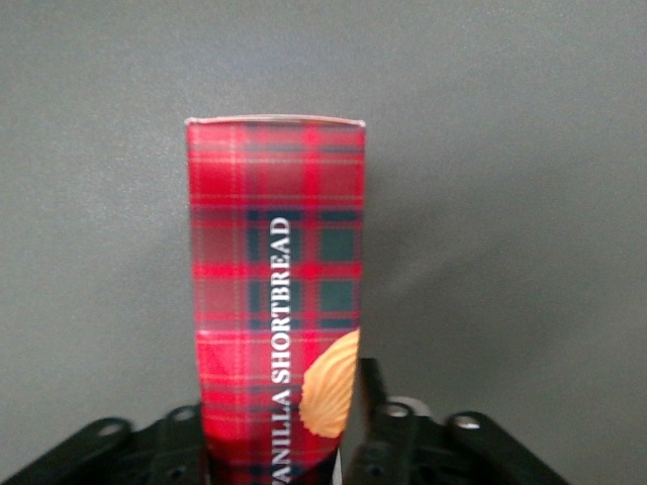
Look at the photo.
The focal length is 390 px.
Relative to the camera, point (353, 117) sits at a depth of 7.1in.
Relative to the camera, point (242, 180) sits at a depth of 3.5in.
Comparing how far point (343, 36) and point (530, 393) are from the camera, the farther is point (530, 393).
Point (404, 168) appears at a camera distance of 7.3in.
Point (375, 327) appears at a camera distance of 7.7in.
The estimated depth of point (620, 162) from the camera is 7.6in.
